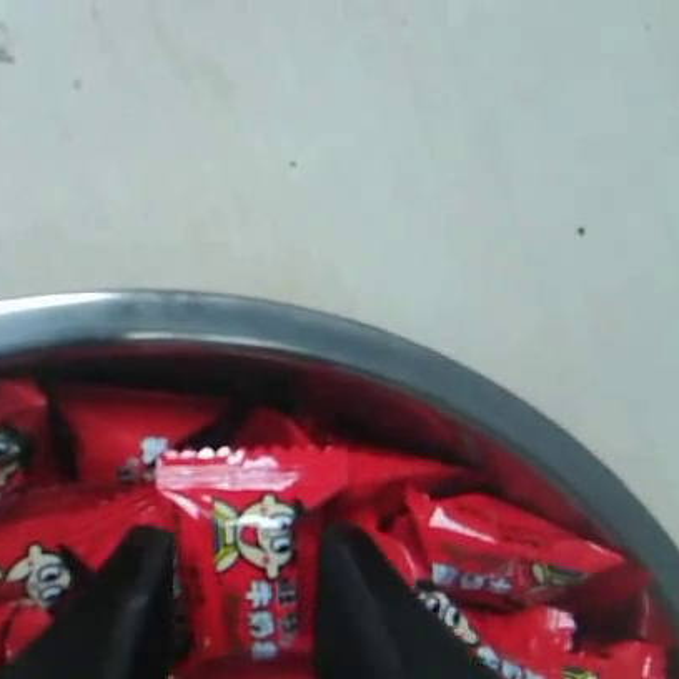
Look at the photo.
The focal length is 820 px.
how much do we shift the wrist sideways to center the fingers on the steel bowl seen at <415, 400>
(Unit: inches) For the steel bowl seen at <415, 400>: 1.1 inches right.
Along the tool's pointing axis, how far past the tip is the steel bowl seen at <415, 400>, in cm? Estimated 2.0 centimetres.
